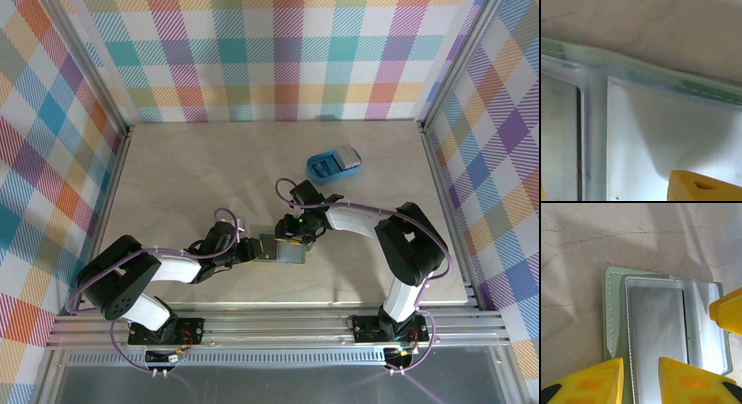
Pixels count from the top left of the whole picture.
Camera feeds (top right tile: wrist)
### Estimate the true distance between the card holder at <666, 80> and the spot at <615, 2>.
2.9 cm.

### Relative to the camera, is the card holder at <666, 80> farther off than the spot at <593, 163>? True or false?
False.

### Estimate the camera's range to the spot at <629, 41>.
9.8 cm.

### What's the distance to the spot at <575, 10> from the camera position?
10.1 cm.

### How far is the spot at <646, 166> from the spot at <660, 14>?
4.7 cm.

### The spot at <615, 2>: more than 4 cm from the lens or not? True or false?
True.

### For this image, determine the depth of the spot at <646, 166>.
10.0 cm.

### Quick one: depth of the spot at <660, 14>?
9.0 cm.

